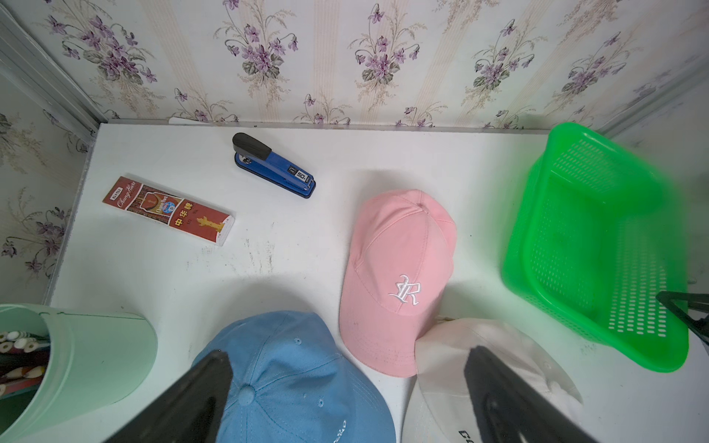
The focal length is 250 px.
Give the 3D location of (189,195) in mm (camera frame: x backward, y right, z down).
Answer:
(-431, -277, -37)

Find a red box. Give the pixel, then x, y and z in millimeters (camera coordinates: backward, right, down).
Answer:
(168, 209), at (-402, -294, -13)

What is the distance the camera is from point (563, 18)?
418 mm

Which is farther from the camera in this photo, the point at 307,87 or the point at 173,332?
the point at 307,87

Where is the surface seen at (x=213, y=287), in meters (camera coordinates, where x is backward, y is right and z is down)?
(-0.386, -0.212, 0.100)

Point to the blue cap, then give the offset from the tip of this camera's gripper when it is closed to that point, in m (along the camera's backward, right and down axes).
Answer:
(292, 376), offset (-0.174, -0.063, 0.110)

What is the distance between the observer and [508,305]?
44.7cm

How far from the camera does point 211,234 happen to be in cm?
40.0

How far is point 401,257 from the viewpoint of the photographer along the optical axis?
0.344 m

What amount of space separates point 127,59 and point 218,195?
0.243 meters

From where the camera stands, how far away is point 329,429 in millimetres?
266

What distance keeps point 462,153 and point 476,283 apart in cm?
26.9

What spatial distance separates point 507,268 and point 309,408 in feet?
1.252

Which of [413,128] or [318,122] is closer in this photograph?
[318,122]

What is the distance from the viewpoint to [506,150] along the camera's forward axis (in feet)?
1.902

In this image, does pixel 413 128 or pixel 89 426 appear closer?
pixel 89 426

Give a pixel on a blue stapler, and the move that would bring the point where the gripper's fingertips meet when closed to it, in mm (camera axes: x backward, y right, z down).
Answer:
[274, 165], offset (-330, -129, -136)

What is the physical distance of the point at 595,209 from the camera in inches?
21.70

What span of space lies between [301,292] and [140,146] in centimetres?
38.3

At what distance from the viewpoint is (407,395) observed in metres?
0.374
